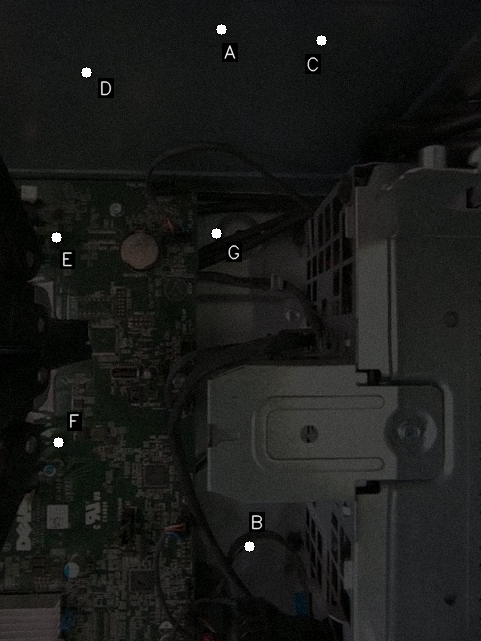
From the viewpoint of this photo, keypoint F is 0.215 m away.
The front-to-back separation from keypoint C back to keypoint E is 0.103 m.
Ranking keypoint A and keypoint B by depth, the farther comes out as keypoint B.
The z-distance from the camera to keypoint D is 0.130 m.
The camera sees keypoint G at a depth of 0.237 m.
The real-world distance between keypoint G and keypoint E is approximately 0.090 m.
